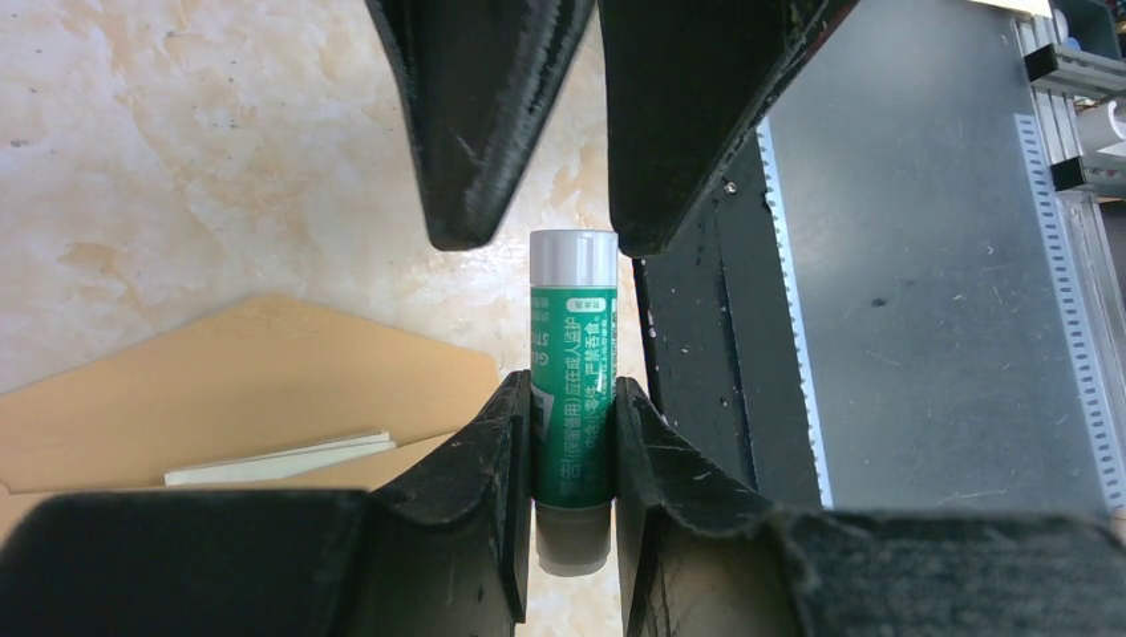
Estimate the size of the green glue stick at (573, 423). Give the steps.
Real size ≈ 7.5 cm
Opposite edges: (573, 231), (573, 575)
Size in pixels = 575 - 231 = 344 px
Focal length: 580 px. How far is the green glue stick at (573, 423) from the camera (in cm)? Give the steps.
Depth = focal length · real size / size in pixels = 580 · 7.5 / 344 = 12.6 cm
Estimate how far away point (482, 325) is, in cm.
31.9
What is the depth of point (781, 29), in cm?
10.5
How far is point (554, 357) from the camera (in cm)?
12.1
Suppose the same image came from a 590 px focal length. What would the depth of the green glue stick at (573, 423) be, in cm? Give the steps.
Depth = focal length · real size / size in pixels = 590 · 7.5 / 344 = 12.9 cm
